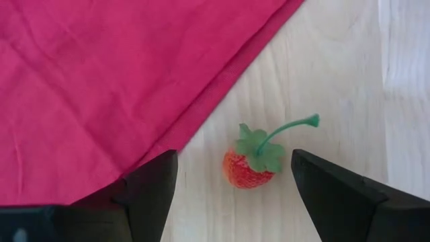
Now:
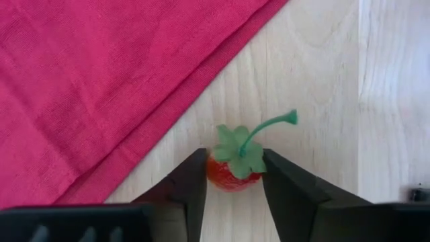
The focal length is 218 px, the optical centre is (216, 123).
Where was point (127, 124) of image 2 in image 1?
[162, 124]
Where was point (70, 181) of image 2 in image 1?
[115, 176]
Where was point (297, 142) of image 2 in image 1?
[322, 134]
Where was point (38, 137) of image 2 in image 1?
[86, 140]
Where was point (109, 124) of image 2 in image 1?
[145, 126]
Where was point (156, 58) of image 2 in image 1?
[184, 63]
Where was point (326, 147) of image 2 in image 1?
[352, 137]
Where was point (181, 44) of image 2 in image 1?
[206, 48]
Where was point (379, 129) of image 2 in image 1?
[407, 117]
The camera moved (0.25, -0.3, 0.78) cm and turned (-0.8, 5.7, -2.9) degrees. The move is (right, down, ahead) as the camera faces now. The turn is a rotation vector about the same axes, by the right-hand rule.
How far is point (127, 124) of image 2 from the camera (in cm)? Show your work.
Same point in image 1: (162, 124)
Lens distortion: small
With the camera's turn undone = (162, 124) rotated by (0.8, -5.7, 2.9) degrees = (138, 118)
Parallax in x = 138 - 127 = 11 px
Pixels from centre = 138 - 216 = -78 px
Depth = (focal length * move right - pixels from centre * move ahead) / parallax = (218 * 0.25 - (-78) * 0.78) / 11 = (54.5 - (-60.84)) / 11 = 115.34 / 11 = 10.5 cm
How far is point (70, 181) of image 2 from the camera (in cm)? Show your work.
Same point in image 1: (115, 176)
Lens distortion: small
With the camera's turn undone = (115, 176) rotated by (0.8, -5.7, 2.9) degrees = (85, 170)
Parallax in x = 85 - 70 = 15 px
Pixels from centre = 85 - 216 = -131 px
Depth = (focal length * move right - pixels from centre * move ahead) / parallax = (218 * 0.25 - (-131) * 0.78) / 15 = (54.5 - (-102.18)) / 15 = 156.68 / 15 = 10.4 cm
